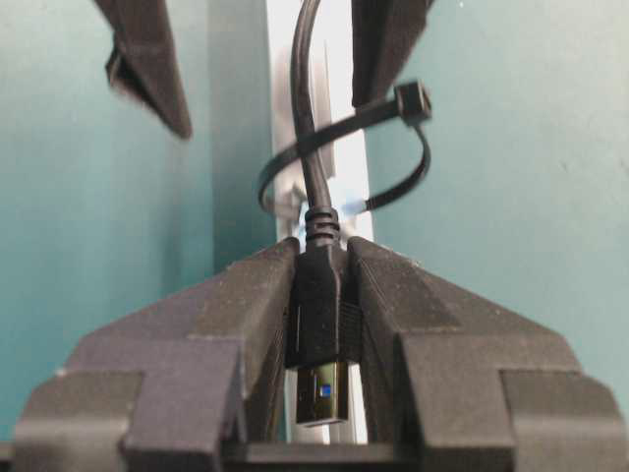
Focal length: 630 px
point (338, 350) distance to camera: 13 cm
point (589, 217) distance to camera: 23 cm
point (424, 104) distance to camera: 13 cm
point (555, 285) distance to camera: 22 cm
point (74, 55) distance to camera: 23 cm
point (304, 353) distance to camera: 14 cm
